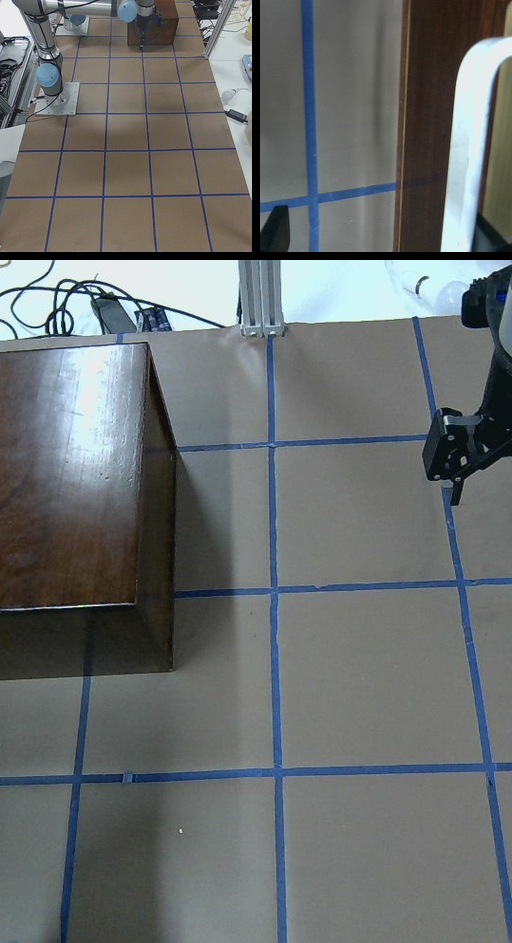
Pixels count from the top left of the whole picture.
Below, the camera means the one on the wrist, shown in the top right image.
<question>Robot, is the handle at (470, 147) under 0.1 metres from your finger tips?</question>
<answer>yes</answer>
